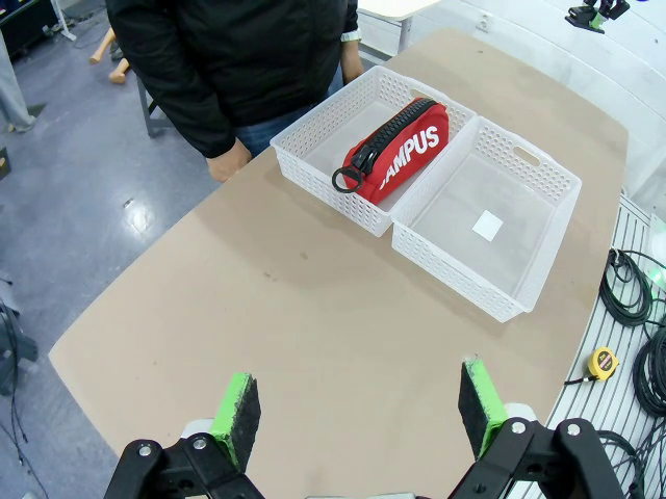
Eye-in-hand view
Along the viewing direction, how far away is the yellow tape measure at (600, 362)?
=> I'd estimate 55.2 cm.
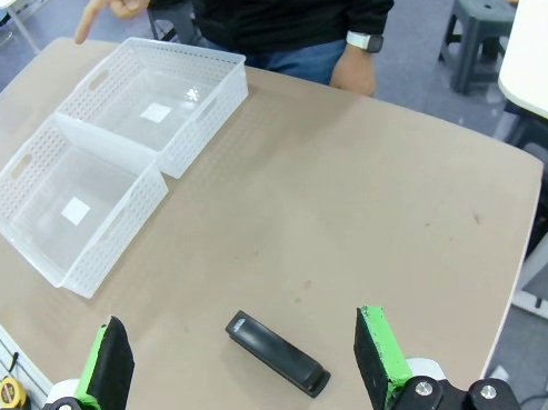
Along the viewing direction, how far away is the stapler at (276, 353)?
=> I'd estimate 38.2 cm.
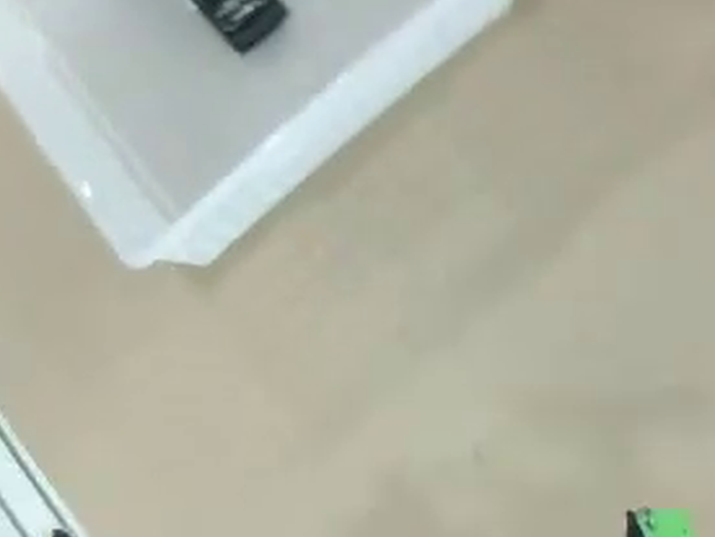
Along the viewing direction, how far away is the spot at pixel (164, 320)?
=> I'd estimate 43.8 cm.
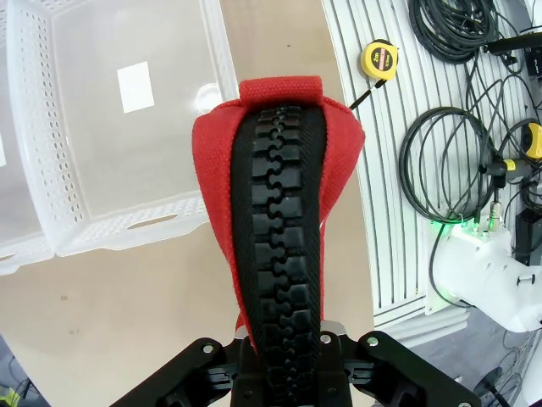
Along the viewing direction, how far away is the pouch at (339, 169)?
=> I'd estimate 10.2 cm.
